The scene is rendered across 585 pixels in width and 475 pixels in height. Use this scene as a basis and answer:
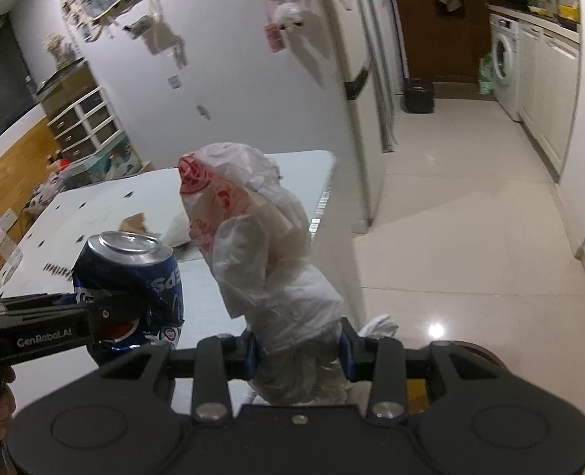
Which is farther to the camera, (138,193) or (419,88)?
(419,88)

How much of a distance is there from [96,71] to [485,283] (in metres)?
2.048

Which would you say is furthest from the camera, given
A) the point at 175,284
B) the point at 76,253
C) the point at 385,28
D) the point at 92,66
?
the point at 385,28

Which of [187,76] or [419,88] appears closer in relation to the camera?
[187,76]

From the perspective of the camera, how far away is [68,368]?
1.150 ft

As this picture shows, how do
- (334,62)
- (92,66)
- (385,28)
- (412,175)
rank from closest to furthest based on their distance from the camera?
(334,62) → (92,66) → (412,175) → (385,28)

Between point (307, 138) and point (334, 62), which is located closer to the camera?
point (334, 62)

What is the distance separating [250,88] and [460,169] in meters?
1.260

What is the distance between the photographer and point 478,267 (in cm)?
108.8

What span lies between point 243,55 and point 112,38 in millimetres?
681

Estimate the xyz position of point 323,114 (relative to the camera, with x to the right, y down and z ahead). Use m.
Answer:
(0.109, -0.450, 1.038)

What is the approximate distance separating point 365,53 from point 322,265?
45.51 inches

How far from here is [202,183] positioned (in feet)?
0.349

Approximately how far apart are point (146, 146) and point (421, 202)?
1471 mm

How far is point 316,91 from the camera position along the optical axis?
38.32 inches

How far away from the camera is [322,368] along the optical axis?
0.381 ft

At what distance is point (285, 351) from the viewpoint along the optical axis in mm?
108

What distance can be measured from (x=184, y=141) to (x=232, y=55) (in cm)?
52.9

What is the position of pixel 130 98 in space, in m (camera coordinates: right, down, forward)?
(-0.791, -0.682, 1.205)

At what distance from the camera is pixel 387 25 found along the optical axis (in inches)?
81.49

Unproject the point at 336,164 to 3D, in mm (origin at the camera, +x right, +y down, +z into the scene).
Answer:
(77, -128, 514)

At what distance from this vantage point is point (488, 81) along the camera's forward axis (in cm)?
208.8

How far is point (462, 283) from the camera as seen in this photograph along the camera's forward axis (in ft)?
3.499
